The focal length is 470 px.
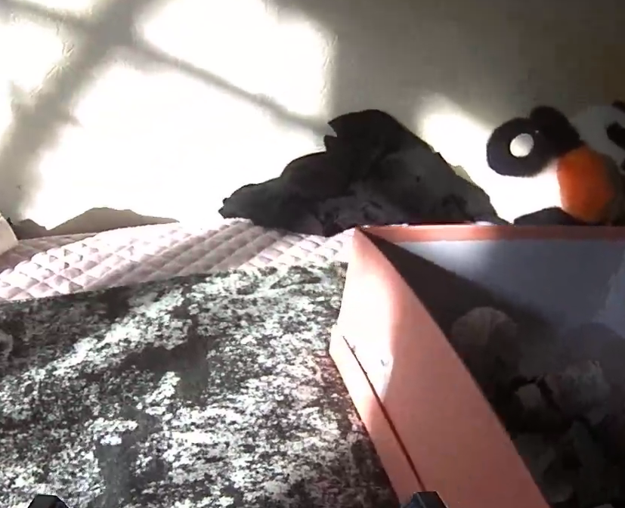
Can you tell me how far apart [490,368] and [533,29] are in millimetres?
591

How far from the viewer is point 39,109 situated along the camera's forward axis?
65.5 cm

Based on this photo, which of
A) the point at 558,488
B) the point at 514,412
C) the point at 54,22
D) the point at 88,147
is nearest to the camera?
the point at 558,488

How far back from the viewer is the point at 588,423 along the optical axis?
391mm

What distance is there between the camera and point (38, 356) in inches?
17.66

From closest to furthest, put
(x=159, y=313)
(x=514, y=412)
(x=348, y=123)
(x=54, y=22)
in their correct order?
(x=514, y=412) → (x=159, y=313) → (x=54, y=22) → (x=348, y=123)

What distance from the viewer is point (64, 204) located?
726 millimetres

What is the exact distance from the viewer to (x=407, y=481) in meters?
0.347

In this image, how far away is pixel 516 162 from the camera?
69.4cm

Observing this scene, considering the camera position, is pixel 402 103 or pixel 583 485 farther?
pixel 402 103

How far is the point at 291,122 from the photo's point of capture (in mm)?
761

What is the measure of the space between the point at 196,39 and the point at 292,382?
46.5cm

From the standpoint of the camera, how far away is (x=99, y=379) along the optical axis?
0.434 metres

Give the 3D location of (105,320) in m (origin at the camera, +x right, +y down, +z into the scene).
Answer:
(-0.199, 0.062, 0.504)

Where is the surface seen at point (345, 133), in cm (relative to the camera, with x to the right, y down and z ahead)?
(4.9, -17.0, 76.2)

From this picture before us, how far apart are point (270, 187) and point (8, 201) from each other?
373 millimetres

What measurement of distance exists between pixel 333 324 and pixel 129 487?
0.829 ft

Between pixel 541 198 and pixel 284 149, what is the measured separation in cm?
36.5

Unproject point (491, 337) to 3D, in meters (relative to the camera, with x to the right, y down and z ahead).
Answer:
(0.151, 0.065, 0.440)

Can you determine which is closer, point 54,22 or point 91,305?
point 91,305

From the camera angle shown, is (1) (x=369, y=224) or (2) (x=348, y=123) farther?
(2) (x=348, y=123)

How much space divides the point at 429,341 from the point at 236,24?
522 mm

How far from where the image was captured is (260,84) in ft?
2.373
